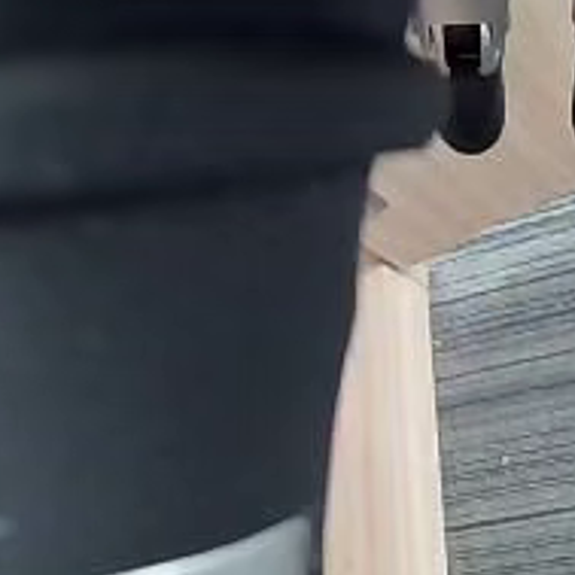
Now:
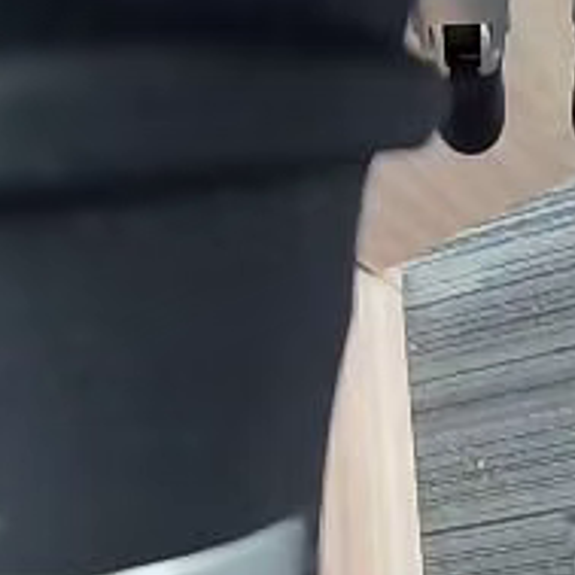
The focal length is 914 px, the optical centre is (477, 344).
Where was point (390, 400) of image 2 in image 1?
[415, 395]
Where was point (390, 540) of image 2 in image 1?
[415, 534]
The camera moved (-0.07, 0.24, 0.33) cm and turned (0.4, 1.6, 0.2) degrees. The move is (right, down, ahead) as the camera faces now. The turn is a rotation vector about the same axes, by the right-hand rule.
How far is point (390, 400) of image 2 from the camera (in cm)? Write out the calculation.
In image 1: (415, 395)
Lens distortion: small
Corrected for the turn = (415, 395) rotated by (-0.4, -1.6, -0.2) degrees = (389, 402)
Disparity in y = 402 - 400 = 2 px, too small to triangulate
Depth by eye ~ 71.4 cm
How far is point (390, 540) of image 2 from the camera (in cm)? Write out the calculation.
In image 1: (415, 534)
Lens distortion: small
Corrected for the turn = (415, 534) rotated by (-0.4, -1.6, -0.2) degrees = (390, 541)
Disparity in y = 541 - 540 = 1 px, too small to triangulate
Depth by eye ~ 66.9 cm
